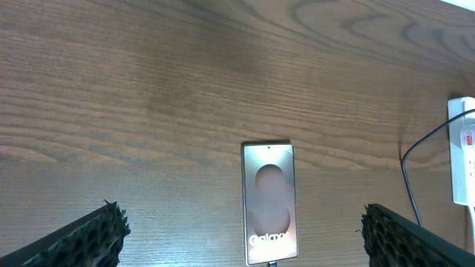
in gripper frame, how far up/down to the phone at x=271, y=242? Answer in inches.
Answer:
8.1 down
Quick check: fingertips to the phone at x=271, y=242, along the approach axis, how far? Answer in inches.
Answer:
6.3
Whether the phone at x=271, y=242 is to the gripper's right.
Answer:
Yes
